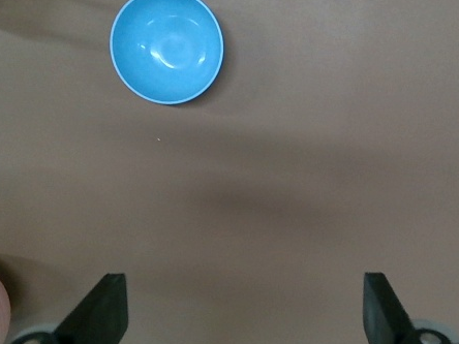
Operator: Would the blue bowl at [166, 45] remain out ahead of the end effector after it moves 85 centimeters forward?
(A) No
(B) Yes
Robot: (A) No
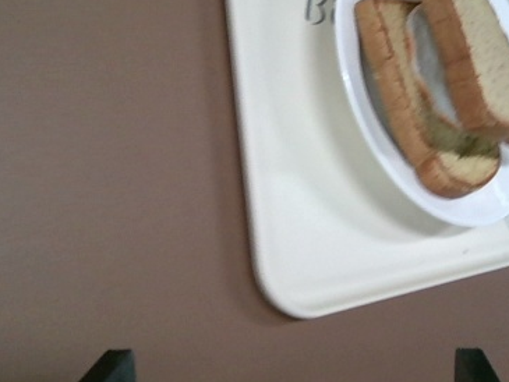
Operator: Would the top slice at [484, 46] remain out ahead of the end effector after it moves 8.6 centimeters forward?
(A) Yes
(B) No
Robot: (A) Yes
